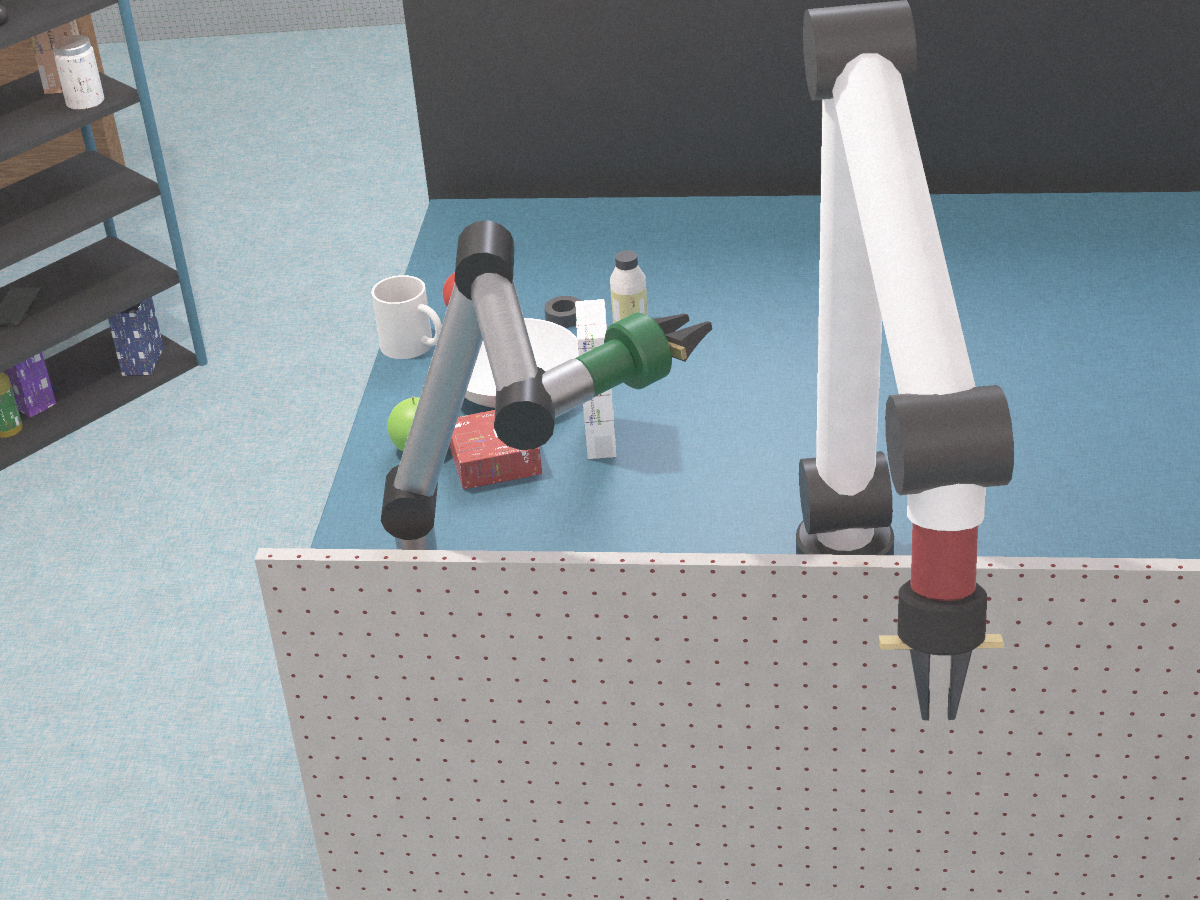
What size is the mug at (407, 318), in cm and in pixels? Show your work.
Real size ~ 11.2 cm
Endpoints: (400, 276), (414, 356)
Size in the image = sqrt((414 - 400)**2 + (356 - 276)**2) = 81 px
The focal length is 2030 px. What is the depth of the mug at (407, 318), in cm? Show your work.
Distance from the camera = focal length * real size / size in the image = 2030 * 11.2 / 81 = 280.7 cm
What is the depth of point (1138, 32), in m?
2.859
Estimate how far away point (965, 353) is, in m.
1.737
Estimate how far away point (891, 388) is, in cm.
260.4
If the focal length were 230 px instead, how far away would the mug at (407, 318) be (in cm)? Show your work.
Distance from the camera = focal length * real size / size in the image = 230 * 11.2 / 81 = 31.8 cm
